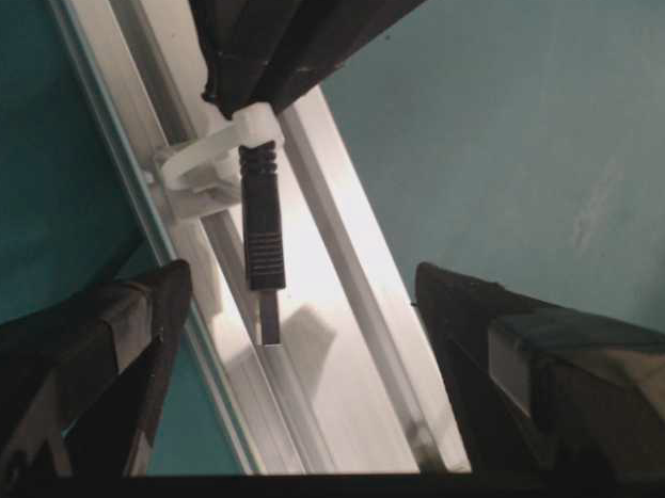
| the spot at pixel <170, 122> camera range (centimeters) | 17.2 |
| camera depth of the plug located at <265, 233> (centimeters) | 15.6 |
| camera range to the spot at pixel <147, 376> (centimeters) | 13.7 |
